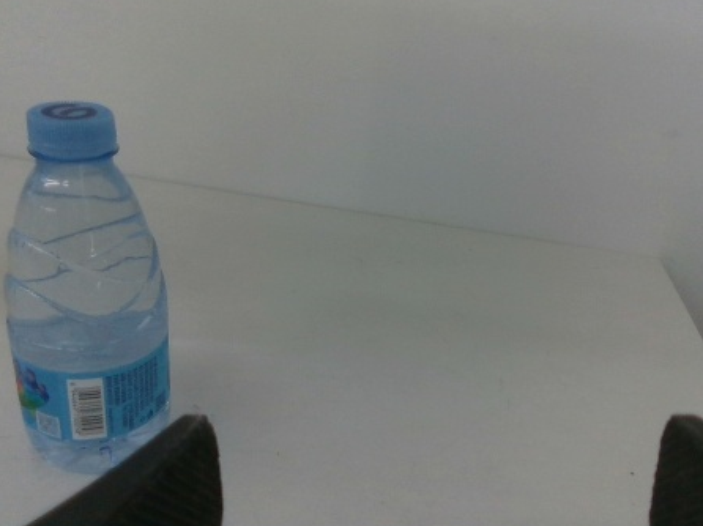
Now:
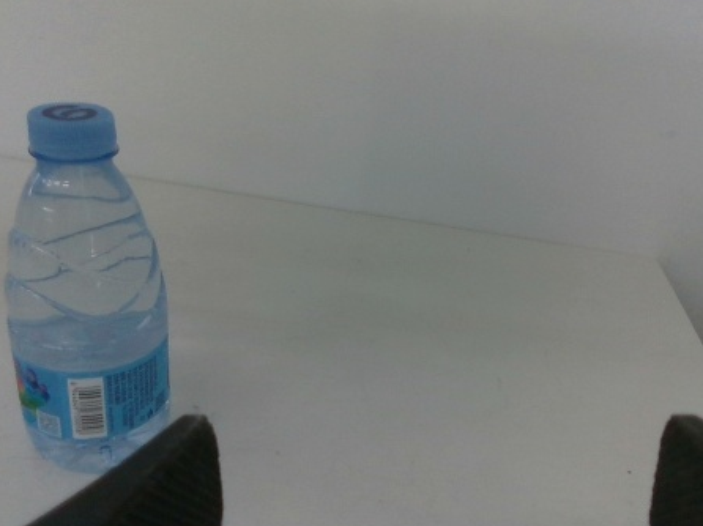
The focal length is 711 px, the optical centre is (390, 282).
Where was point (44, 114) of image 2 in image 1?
[44, 113]
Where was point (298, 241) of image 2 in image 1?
[299, 241]
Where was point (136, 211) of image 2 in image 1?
[136, 211]
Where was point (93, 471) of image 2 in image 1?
[93, 472]
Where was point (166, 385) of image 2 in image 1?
[166, 385]
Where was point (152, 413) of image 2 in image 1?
[152, 414]
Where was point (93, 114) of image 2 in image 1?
[93, 113]
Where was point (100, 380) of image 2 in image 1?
[99, 381]
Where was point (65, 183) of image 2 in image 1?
[65, 182]
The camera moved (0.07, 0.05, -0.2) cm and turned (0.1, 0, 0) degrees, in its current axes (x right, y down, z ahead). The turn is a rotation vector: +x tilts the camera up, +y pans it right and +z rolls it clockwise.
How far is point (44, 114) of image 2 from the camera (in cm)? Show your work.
Match in image 1: (44, 113)
Lens distortion: small
Corrected for the turn = (44, 113) rotated by (-0.1, 0, 0) degrees = (44, 114)
Disparity in x = 44 - 44 = 0 px, too small to triangulate
Depth ~ 27.1 cm
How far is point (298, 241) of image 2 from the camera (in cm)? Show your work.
Match in image 1: (299, 241)
Lens distortion: small
Corrected for the turn = (299, 241) rotated by (-0.1, 0, 0) degrees = (299, 242)
Disparity in x = 299 - 298 = 1 px, too small to triangulate
Depth ~ 58.6 cm
